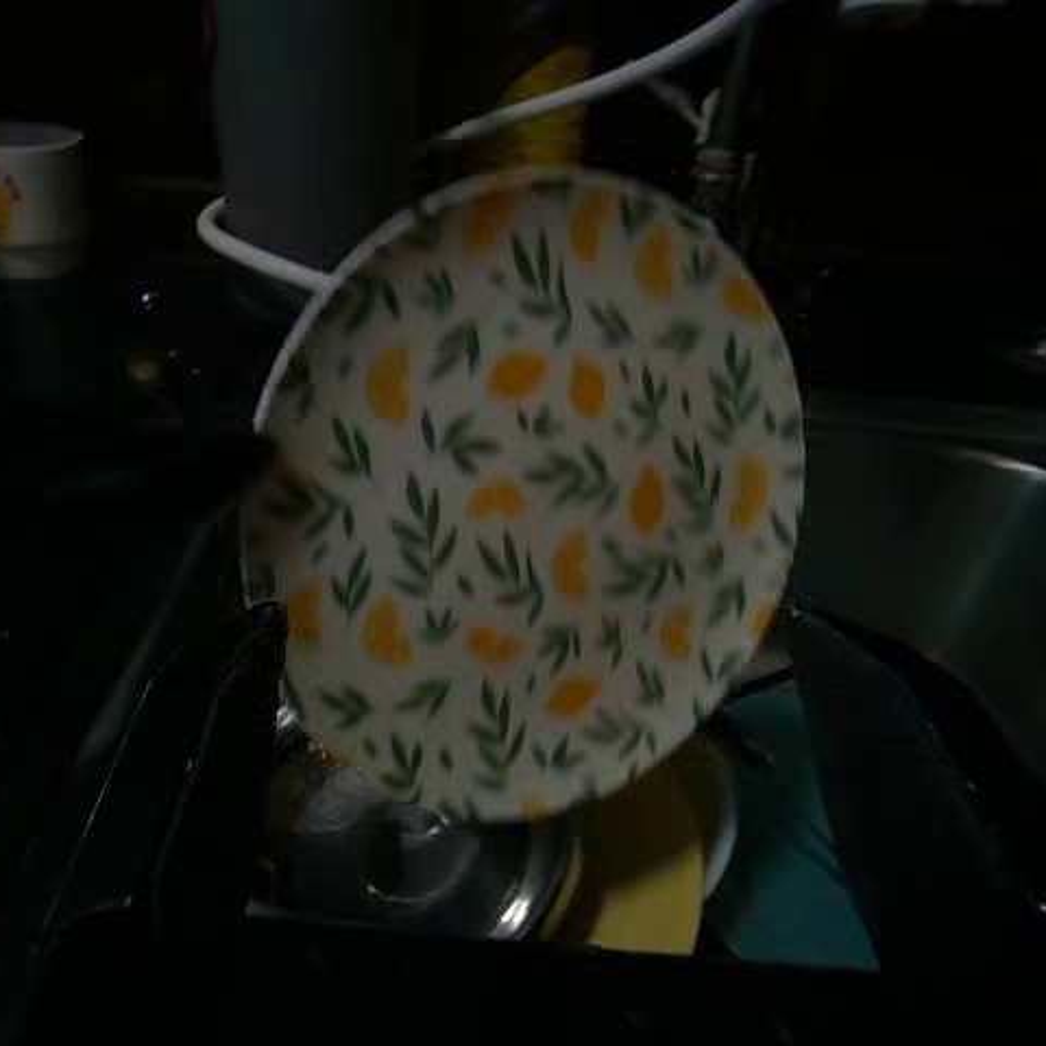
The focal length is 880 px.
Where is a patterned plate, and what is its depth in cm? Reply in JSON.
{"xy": [521, 521], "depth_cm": 25.7}
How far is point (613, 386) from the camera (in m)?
0.26
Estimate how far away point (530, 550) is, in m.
0.26
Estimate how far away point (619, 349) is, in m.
0.26
